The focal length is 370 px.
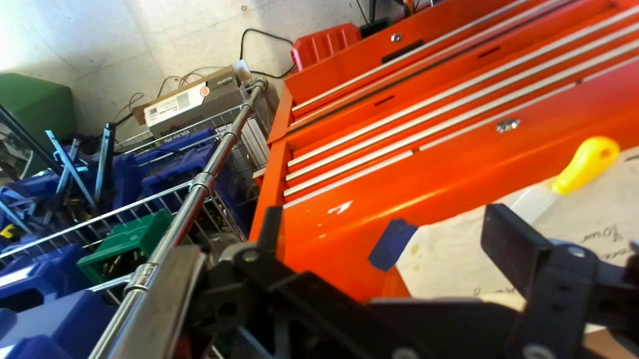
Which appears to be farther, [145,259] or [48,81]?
[48,81]

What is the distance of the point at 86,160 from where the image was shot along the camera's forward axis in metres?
0.64

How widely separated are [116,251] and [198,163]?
8.28 inches

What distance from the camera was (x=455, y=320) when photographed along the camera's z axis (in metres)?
0.09

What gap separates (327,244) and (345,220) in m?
0.03

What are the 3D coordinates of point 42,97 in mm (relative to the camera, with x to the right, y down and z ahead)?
(-918, -275, 1212)

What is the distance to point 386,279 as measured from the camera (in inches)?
14.83

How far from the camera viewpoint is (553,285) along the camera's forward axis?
0.306 ft

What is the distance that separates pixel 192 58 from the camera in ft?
4.15

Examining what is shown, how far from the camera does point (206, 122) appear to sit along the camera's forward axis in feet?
3.55

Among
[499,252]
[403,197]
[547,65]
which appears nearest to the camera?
[499,252]

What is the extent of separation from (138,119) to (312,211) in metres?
1.02

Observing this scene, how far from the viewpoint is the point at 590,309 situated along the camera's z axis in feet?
0.29

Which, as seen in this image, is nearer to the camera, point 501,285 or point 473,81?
point 501,285

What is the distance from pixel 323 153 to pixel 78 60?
3.845 ft

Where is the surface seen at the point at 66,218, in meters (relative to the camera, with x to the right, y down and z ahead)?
(-0.449, 0.067, 0.650)

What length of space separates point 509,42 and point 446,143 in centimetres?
29.8

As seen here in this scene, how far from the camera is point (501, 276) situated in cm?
37.5

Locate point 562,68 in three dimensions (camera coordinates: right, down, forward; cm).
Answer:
(30.0, -14.0, 45.4)

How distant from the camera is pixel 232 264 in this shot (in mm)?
112

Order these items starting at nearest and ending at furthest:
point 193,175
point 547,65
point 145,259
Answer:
point 547,65
point 145,259
point 193,175

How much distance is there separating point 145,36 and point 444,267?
1261 mm

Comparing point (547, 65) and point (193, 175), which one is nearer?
point (547, 65)
